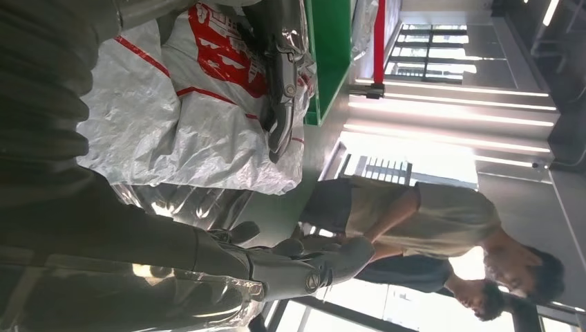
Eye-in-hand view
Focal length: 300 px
Distance of the surface at column 169, row 203 from the lens in inches? No need to be exact.
Answer:
11 inches
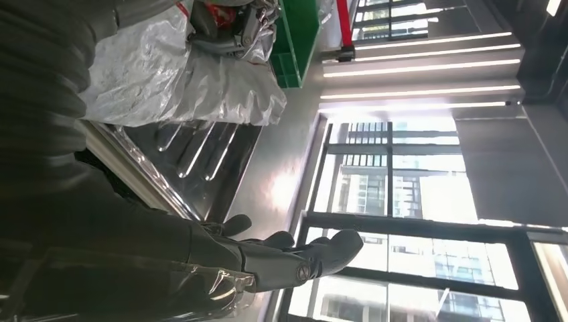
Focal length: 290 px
Distance of the surface at column 112, row 172 from the lens in inches? No need to be exact.
Answer:
10 inches
